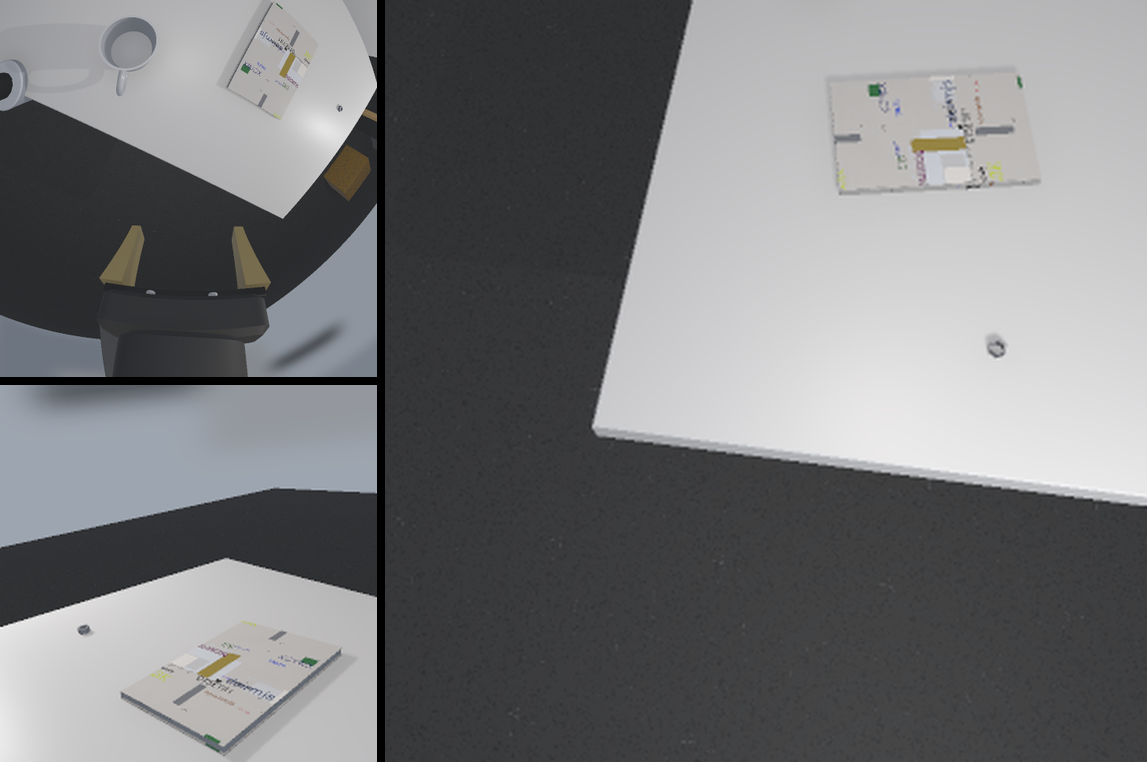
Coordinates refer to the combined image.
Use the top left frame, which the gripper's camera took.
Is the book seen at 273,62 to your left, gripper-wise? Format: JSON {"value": false}
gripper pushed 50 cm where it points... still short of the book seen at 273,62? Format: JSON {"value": false}
